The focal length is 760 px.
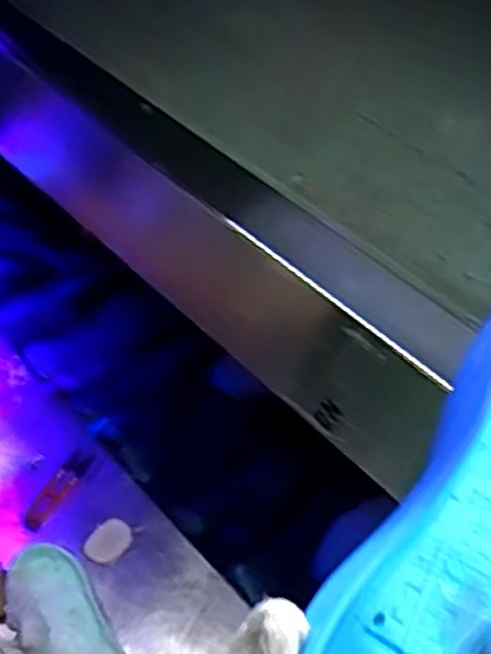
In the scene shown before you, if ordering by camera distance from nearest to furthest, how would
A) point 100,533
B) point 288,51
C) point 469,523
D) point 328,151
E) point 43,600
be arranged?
point 469,523 → point 328,151 → point 288,51 → point 43,600 → point 100,533

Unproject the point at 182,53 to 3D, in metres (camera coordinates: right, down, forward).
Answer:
(-0.041, -0.179, 0.524)

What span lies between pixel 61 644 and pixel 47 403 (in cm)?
28.6

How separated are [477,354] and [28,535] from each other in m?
0.560

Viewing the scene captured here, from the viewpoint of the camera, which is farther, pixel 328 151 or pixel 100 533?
pixel 100 533

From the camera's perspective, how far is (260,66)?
52.7 cm

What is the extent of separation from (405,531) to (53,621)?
47.8 centimetres

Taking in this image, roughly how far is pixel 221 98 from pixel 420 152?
0.418 ft

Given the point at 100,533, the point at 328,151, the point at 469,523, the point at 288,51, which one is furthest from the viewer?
the point at 100,533

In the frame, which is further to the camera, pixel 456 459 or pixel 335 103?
pixel 335 103

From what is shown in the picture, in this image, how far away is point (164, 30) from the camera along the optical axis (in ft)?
1.790

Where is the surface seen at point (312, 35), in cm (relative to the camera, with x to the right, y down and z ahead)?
(4.7, -20.3, 55.8)

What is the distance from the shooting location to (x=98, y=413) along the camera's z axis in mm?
856

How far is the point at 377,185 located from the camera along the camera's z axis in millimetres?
442

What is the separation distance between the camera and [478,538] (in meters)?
0.253

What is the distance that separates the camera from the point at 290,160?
45.1 centimetres

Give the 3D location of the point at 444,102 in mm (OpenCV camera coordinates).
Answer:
(128, -143, 507)

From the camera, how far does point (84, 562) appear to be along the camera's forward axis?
0.684 m

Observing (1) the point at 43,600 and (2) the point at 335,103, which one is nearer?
(2) the point at 335,103

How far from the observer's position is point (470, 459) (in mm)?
259

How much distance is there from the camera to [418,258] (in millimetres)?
394

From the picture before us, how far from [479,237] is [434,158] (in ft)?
0.246
